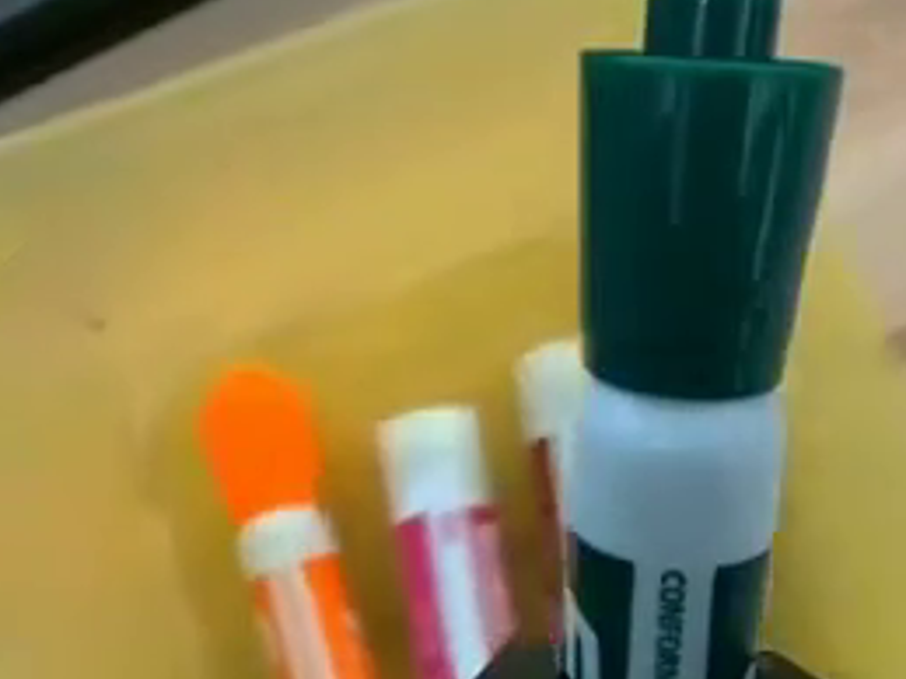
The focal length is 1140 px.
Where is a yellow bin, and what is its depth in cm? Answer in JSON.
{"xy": [295, 211], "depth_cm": 20.3}
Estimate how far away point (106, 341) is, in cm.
19.9
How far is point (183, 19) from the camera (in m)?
0.23
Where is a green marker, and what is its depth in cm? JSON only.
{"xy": [708, 120], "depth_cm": 6.9}
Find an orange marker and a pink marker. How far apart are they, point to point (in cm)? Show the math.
Orange marker: pixel (257, 432), depth ≈ 19.6 cm
Pink marker: pixel (428, 439), depth ≈ 19.1 cm
Offset in the image plane ≈ 3.0 cm
Depth offset = 19.6 - 19.1 = 0.5 cm
Straight-line distance = √(offset in the image plane² + depth offset²) = √(3.0² + 0.5²) = 3.0 cm
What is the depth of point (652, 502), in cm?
7.9
